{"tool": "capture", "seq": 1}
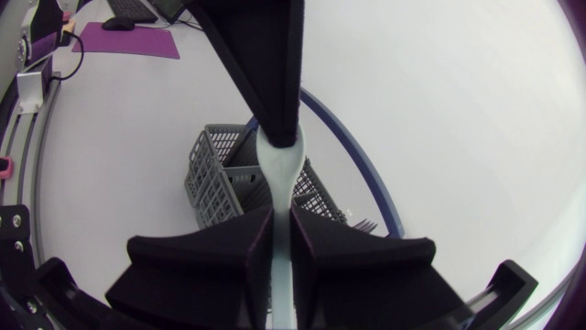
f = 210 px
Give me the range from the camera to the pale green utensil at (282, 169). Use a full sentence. In camera coordinates, the pale green utensil at (282, 169) has a depth of 9.5 cm.
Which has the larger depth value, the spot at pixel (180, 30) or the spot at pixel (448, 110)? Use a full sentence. Of the spot at pixel (180, 30) and the spot at pixel (448, 110), the more distant from the viewpoint is the spot at pixel (180, 30).
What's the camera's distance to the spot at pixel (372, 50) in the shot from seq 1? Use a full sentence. The range from the camera to the spot at pixel (372, 50) in the shot from seq 1 is 69.0 cm.
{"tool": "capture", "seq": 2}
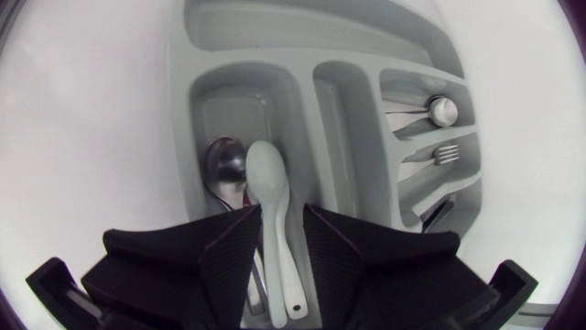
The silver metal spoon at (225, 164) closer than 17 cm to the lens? Yes.
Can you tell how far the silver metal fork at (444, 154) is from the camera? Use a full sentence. Judging by eye, the silver metal fork at (444, 154) is 22.6 cm from the camera.
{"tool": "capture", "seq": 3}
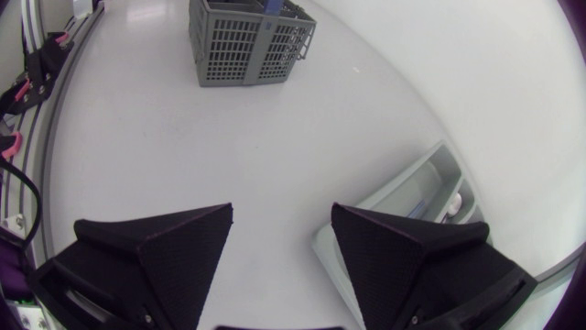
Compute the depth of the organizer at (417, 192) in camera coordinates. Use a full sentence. The camera is separated from the organizer at (417, 192) by 30.1 cm.
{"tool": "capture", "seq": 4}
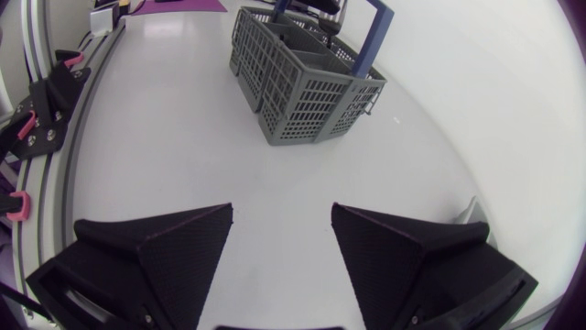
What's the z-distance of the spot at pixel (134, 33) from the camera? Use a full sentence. In this image, the depth of the spot at pixel (134, 33) is roughly 35.3 cm.
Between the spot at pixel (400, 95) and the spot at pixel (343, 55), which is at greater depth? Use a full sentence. Between the spot at pixel (400, 95) and the spot at pixel (343, 55), the object deeper in the scene is the spot at pixel (400, 95).
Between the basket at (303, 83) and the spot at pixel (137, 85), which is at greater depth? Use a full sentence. Between the spot at pixel (137, 85) and the basket at (303, 83), the one that lies farther from the camera is the spot at pixel (137, 85).
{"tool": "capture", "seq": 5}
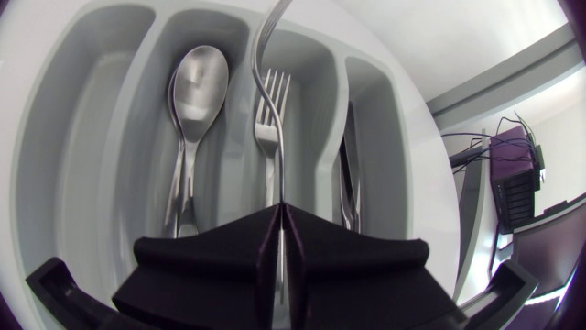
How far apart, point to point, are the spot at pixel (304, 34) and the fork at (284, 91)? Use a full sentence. Taking depth into account, the spot at pixel (304, 34) and the fork at (284, 91) are 5.1 cm apart.
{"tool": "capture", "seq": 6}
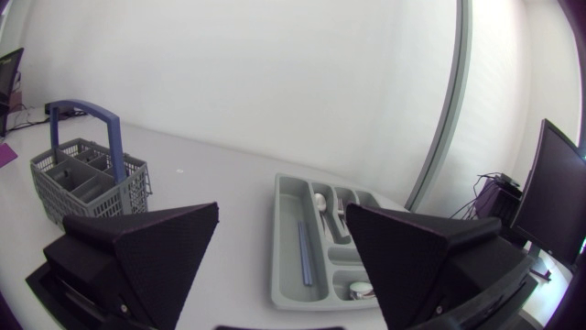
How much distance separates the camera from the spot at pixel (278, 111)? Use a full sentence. In camera coordinates, the spot at pixel (278, 111) has a depth of 76.1 cm.
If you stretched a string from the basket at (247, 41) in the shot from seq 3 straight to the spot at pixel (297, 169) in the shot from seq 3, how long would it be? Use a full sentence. The basket at (247, 41) in the shot from seq 3 and the spot at pixel (297, 169) in the shot from seq 3 are 16.8 cm apart.
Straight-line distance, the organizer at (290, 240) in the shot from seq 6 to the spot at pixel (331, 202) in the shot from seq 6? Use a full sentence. Between the organizer at (290, 240) in the shot from seq 6 and the spot at pixel (331, 202) in the shot from seq 6, the distance is 16.2 cm.
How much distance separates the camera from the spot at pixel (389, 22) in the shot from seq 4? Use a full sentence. Seen from the camera, the spot at pixel (389, 22) in the shot from seq 4 lies at a depth of 16.2 cm.
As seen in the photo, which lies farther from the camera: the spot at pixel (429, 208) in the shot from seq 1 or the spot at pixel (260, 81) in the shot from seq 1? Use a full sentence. Given the spot at pixel (429, 208) in the shot from seq 1 and the spot at pixel (260, 81) in the shot from seq 1, the farther one from the lens is the spot at pixel (429, 208) in the shot from seq 1.
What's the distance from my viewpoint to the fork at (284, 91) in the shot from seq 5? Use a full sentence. The fork at (284, 91) in the shot from seq 5 has a depth from the camera of 16.7 cm.
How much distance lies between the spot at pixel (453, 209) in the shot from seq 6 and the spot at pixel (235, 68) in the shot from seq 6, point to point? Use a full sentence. Taking depth into account, the spot at pixel (453, 209) in the shot from seq 6 and the spot at pixel (235, 68) in the shot from seq 6 are 141.3 cm apart.
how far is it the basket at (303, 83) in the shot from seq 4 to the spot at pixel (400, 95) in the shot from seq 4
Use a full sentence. The straight-line distance between the basket at (303, 83) in the shot from seq 4 and the spot at pixel (400, 95) in the shot from seq 4 is 55.2 cm.
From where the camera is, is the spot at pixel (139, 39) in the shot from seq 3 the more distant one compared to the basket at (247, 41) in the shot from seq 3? Yes.
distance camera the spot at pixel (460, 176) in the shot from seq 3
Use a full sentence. From where the picture was taken, the spot at pixel (460, 176) in the shot from seq 3 is about 29.4 cm away.
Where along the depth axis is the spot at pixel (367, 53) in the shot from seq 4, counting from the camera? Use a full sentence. Judging by eye, the spot at pixel (367, 53) in the shot from seq 4 is 18.4 cm from the camera.
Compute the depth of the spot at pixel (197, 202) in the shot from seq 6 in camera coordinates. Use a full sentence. The distance from the camera to the spot at pixel (197, 202) in the shot from seq 6 is 42.0 cm.
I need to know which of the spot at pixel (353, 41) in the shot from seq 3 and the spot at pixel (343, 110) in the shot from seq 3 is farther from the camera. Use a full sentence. Of the spot at pixel (353, 41) in the shot from seq 3 and the spot at pixel (343, 110) in the shot from seq 3, the more distant from the viewpoint is the spot at pixel (353, 41) in the shot from seq 3.
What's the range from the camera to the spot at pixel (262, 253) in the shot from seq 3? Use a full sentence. In camera coordinates, the spot at pixel (262, 253) in the shot from seq 3 has a depth of 18.0 cm.
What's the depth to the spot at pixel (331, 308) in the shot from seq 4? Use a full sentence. The spot at pixel (331, 308) in the shot from seq 4 sits 16.2 cm from the camera.
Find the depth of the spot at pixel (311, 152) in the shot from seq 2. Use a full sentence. The estimated depth of the spot at pixel (311, 152) in the shot from seq 2 from the camera is 10.5 cm.
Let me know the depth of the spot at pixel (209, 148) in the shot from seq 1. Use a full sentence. The depth of the spot at pixel (209, 148) in the shot from seq 1 is 22.5 cm.
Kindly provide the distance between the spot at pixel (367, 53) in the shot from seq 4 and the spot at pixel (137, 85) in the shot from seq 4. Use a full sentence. The distance from the spot at pixel (367, 53) in the shot from seq 4 to the spot at pixel (137, 85) in the shot from seq 4 is 32.5 cm.
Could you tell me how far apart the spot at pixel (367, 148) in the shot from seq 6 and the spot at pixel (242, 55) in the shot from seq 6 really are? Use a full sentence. The distance of the spot at pixel (367, 148) in the shot from seq 6 from the spot at pixel (242, 55) in the shot from seq 6 is about 61.0 cm.
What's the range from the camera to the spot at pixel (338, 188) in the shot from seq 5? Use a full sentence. The spot at pixel (338, 188) in the shot from seq 5 is at a depth of 17.4 cm.
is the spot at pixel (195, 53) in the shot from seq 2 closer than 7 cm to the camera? No.
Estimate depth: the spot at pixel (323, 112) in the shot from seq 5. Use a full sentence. The picture puts the spot at pixel (323, 112) in the shot from seq 5 at a depth of 14.6 cm.
